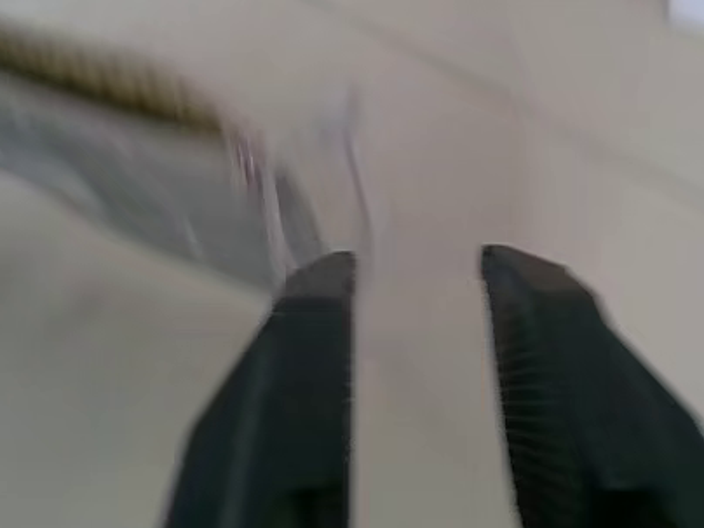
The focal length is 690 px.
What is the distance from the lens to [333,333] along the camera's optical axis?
7.6 centimetres

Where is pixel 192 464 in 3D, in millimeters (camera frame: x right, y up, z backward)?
(-15, -19, -67)

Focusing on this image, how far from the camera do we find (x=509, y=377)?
0.255 ft

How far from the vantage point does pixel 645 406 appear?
0.213 feet

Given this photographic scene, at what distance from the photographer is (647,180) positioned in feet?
0.945

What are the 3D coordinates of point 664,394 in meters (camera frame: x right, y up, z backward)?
(0.030, -0.013, -0.066)

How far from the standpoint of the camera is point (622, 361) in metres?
0.069

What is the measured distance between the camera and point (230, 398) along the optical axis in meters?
0.070

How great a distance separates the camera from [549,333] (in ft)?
0.234

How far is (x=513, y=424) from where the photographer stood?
7.7cm

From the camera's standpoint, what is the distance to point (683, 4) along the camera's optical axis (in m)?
0.348
